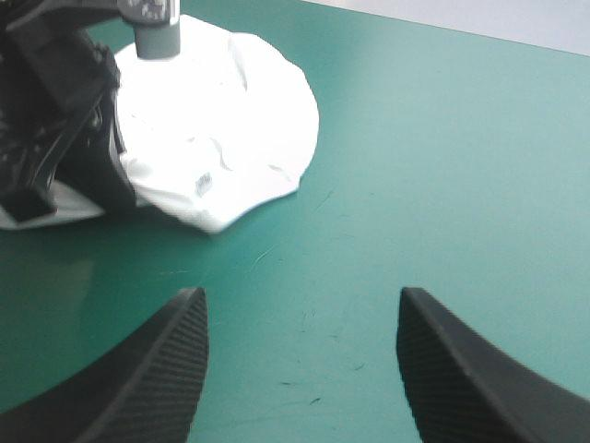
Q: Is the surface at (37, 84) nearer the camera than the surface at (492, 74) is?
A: Yes
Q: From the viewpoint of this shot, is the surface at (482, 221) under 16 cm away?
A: No
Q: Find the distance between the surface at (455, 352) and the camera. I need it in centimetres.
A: 8.6
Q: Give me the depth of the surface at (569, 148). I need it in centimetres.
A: 46.1
